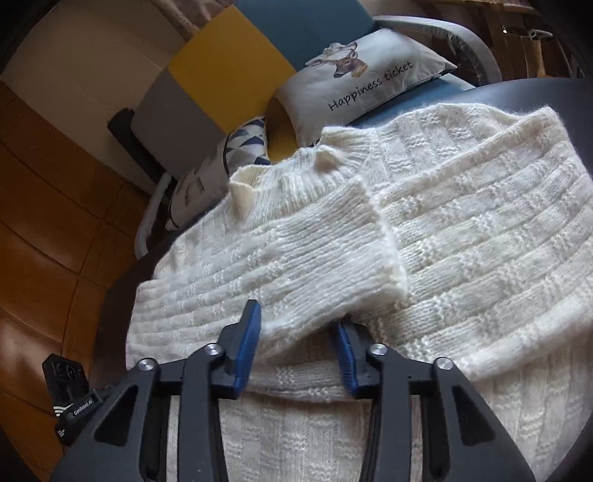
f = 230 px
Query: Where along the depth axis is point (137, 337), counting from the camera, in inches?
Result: Roughly 8.4 in
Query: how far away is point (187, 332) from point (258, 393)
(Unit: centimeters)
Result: Roughly 7.8 cm
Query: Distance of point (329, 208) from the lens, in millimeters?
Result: Roughly 134 mm
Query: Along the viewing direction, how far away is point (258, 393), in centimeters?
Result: Roughly 12.6 cm
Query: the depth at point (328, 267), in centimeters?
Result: Roughly 11.6 cm
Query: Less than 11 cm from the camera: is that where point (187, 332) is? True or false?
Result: False
